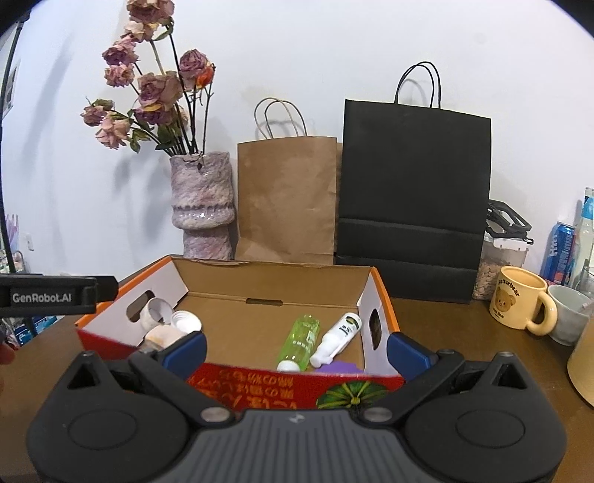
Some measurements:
[request] is the white bottle located at (338, 338) nearer to camera compared to the surface at (263, 134)
[reply] Yes.
[request] Distance from camera: which is greater, the surface at (133, 237) or the green bottle located at (302, 340)?
[reply] The surface at (133, 237).
[request] Give an estimate of the distance between the yellow bear mug located at (520, 303) and the white bottle located at (338, 338). No need to be exact.
[reply] ~12 inches.
[request] What is the direct line distance between the green bottle located at (302, 340) and the surface at (322, 117)? No need to be exact.
[reply] ~17 inches.
[request] Who's closer to the camera, the yellow bear mug located at (520, 303) or the surface at (474, 278)?
[reply] The yellow bear mug located at (520, 303).
[request] Find the distance between the surface at (359, 110) and the surface at (474, 278). No need to be exact.
[reply] ~13 inches.
